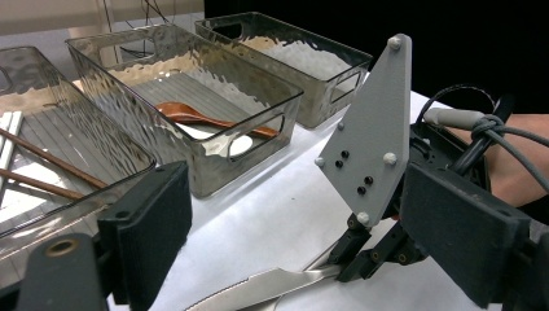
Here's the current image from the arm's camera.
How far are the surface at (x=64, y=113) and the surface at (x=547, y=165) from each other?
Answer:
46.6 cm
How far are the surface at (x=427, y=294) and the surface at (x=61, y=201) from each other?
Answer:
33.5 cm
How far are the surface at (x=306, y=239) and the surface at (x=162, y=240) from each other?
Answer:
20.5 cm
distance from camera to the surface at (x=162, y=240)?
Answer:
7.8 cm
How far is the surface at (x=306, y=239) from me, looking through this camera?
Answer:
26.5 cm
